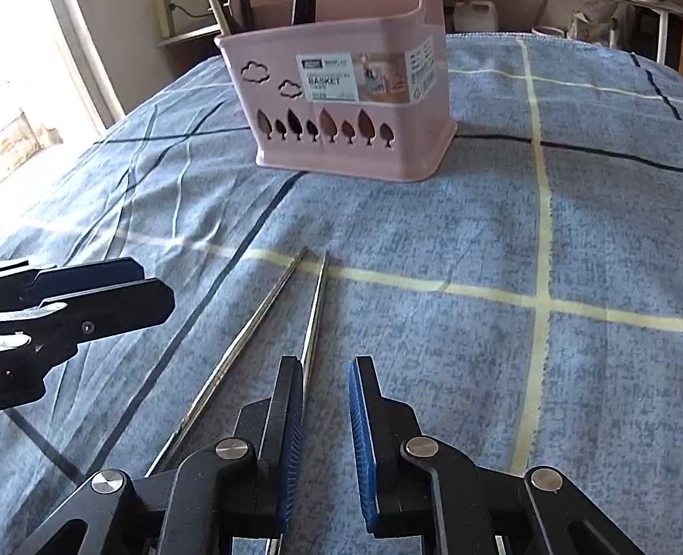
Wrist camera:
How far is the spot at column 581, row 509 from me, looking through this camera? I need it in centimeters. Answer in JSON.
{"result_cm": 5.8}

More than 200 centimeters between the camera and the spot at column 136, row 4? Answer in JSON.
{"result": false}

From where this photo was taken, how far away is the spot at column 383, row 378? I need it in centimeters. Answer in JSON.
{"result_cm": 16.4}

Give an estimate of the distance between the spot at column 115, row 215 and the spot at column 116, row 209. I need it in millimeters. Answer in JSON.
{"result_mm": 10}

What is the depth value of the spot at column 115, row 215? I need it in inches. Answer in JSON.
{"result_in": 11.8}

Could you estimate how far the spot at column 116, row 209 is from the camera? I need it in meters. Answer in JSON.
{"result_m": 0.306}

